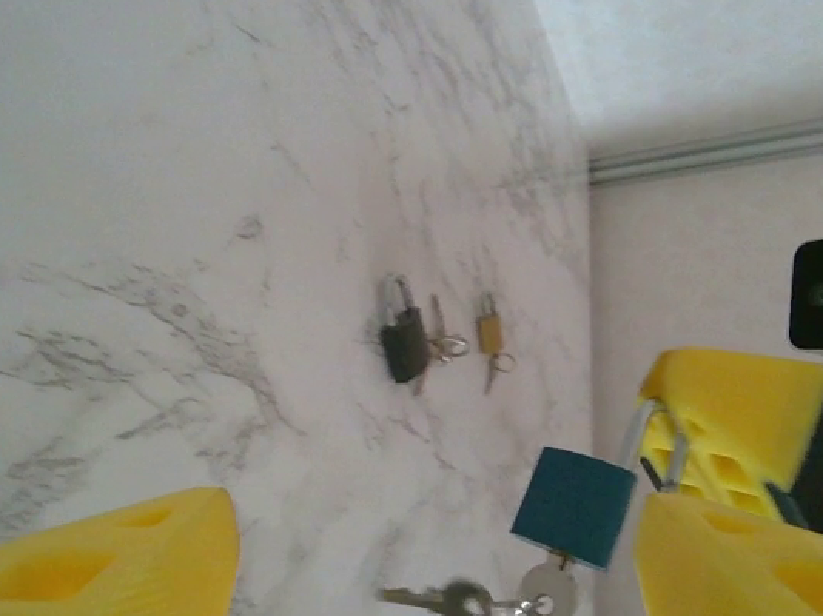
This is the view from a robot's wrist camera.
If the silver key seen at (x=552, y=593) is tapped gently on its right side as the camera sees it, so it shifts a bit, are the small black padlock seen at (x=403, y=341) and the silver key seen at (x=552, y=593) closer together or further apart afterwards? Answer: Closer together
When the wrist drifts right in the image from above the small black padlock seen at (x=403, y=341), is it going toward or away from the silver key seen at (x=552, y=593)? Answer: Toward
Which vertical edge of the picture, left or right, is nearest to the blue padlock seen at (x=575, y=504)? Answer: Right
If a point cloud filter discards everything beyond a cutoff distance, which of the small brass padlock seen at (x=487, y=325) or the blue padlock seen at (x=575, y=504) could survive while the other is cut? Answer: The blue padlock
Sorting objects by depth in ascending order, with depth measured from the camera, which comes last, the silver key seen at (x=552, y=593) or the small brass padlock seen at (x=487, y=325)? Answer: The small brass padlock
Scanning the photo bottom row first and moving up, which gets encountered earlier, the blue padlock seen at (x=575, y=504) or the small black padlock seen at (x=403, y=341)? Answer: The blue padlock
